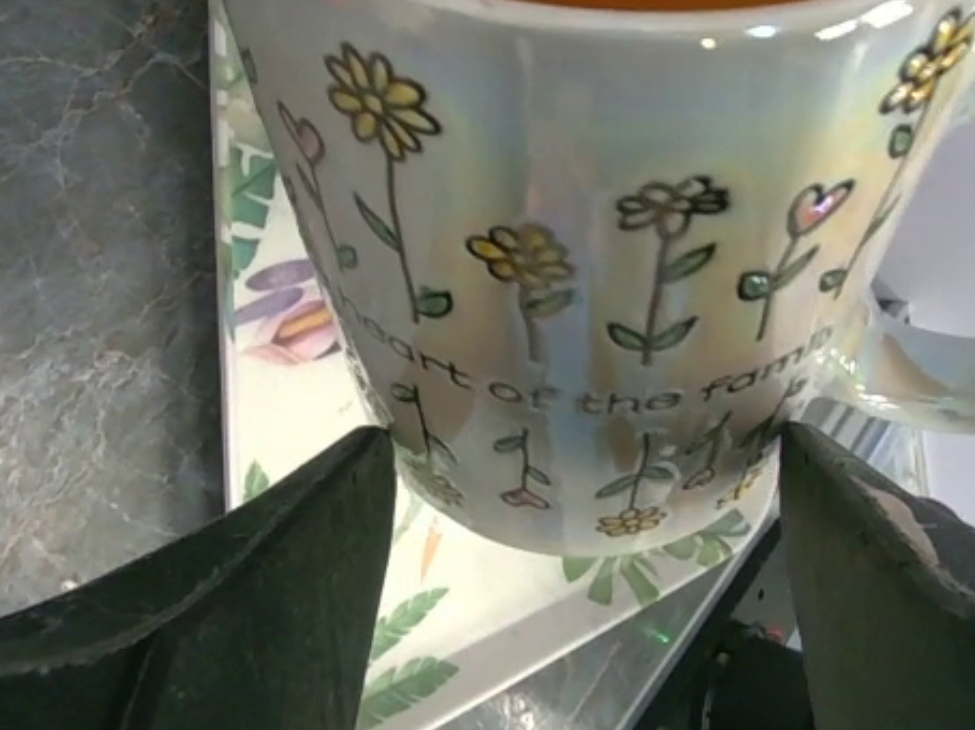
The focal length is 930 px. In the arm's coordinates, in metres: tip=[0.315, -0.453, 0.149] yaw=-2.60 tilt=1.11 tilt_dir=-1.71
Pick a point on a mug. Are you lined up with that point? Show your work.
Mug: pixel (602, 187)
Spot straight below the gripper: (582, 445)
Error right in the picture ≈ -0.048 m, ignoring height (the point only appears right of the landing spot because of the viewpoint)
Error up in the picture ≈ 0.038 m
Picture right, in the arm's axes = (cos(yaw), sin(yaw)) = (cos(-2.60), sin(-2.60)) = (-0.857, -0.516)
Picture up, in the arm's axes = (-sin(yaw), cos(yaw)) = (0.516, -0.857)
Move = error right × picture right + error up × picture up = -0.048 × (-0.857, -0.516) + 0.038 × (0.516, -0.857) = (0.061, -0.008) m
Target = tip + move = (0.315, -0.453) + (0.061, -0.008) = (0.376, -0.461) m
Length of the move = √(0.061² + (-0.008)²) = 0.062 m
Lined up (within 0.02 m)? 0.062 ≥ 0.02, so no
